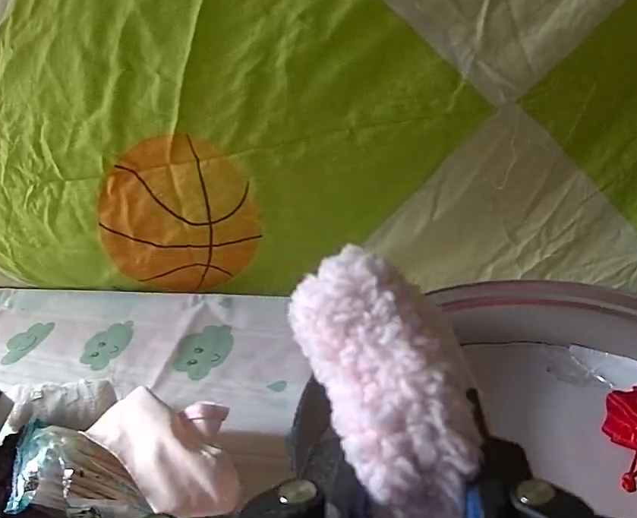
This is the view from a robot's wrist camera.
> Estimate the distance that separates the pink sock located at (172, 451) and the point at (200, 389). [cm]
11.2
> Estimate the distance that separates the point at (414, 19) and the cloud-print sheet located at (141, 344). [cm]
31.3
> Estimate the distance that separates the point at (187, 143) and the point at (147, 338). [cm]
15.7
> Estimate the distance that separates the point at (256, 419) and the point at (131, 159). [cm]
21.3
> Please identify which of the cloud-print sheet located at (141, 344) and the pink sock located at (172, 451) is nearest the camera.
pink sock
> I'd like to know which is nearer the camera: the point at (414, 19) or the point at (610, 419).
point at (610, 419)
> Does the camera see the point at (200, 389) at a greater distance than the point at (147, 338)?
No.
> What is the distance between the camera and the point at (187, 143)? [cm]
32.6
